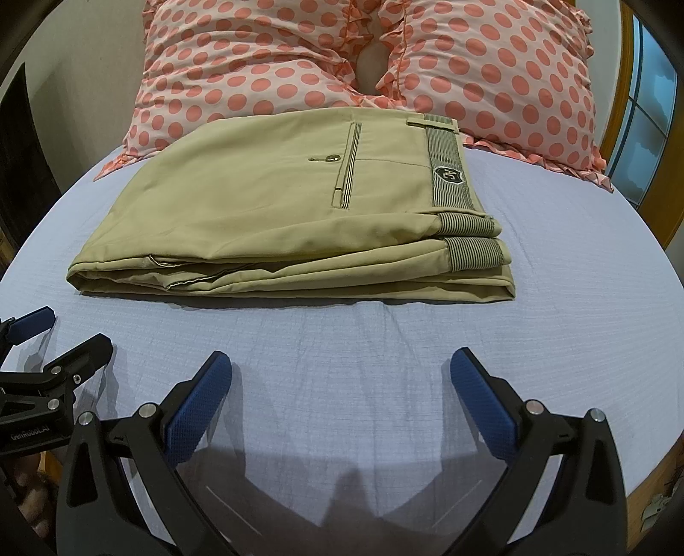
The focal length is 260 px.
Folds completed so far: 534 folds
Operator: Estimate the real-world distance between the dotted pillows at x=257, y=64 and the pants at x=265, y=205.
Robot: Roughly 327 millimeters
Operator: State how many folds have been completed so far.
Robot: 534 folds
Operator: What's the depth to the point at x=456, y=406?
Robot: Roughly 100 millimeters
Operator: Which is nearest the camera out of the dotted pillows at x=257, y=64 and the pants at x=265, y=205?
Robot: The pants
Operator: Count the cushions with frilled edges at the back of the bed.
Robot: There are two frilled cushions.
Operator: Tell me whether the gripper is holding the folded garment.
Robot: No, it isn't.
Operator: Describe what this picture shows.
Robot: A folded khaki garment with striped trim lies on a pale sheet in front of polka-dot pillows, with black and blue gripper fingers in the foreground.
